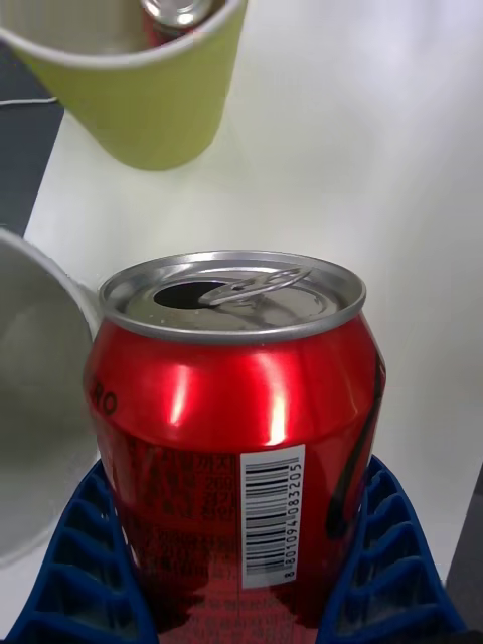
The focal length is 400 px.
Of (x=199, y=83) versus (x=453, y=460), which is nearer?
(x=199, y=83)

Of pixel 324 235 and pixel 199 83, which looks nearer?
pixel 199 83

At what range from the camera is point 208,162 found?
46.6 cm

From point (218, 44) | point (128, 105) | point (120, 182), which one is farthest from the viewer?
point (120, 182)

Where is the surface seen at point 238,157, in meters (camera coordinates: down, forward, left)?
(-0.198, 0.469, 0.001)

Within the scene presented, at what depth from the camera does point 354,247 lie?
1.572 feet

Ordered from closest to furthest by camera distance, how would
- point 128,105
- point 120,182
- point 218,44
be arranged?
point 218,44, point 128,105, point 120,182

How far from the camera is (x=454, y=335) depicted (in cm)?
49.0

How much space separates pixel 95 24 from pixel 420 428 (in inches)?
22.74

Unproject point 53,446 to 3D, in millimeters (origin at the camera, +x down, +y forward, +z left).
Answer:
(123, 395, 187)

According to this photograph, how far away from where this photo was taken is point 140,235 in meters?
0.459

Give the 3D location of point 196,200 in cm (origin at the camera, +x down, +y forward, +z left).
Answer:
(-14.5, 46.5, 5.1)

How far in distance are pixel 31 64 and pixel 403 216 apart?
410 mm

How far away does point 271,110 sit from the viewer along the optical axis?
0.472 meters

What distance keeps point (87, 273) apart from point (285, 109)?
1.005ft

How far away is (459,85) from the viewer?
1.607 feet

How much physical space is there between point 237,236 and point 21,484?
32.9 centimetres

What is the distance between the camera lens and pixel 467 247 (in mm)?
491

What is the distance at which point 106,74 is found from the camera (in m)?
0.232

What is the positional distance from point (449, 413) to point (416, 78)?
1.368 ft

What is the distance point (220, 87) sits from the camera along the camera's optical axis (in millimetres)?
339

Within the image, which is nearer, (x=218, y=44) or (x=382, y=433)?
(x=218, y=44)

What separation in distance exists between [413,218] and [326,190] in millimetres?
114
